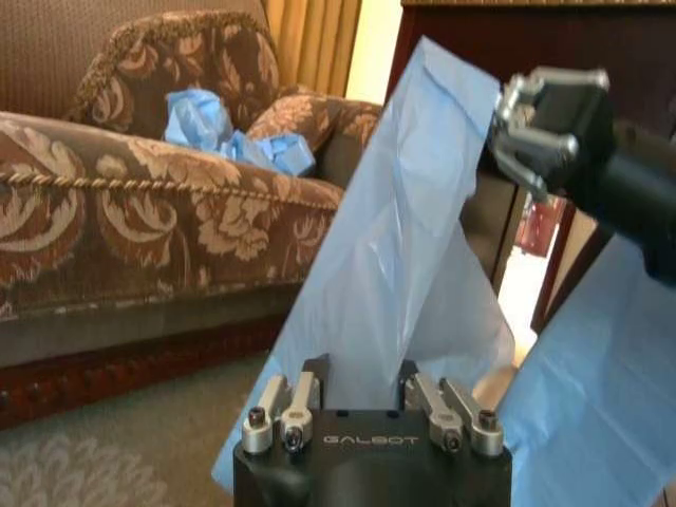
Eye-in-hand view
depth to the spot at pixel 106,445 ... 71 cm.
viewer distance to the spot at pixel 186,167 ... 72 cm.
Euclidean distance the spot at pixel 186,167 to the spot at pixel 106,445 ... 47 cm.
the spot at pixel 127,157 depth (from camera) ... 63 cm.
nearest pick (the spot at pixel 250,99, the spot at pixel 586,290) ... The spot at pixel 586,290.
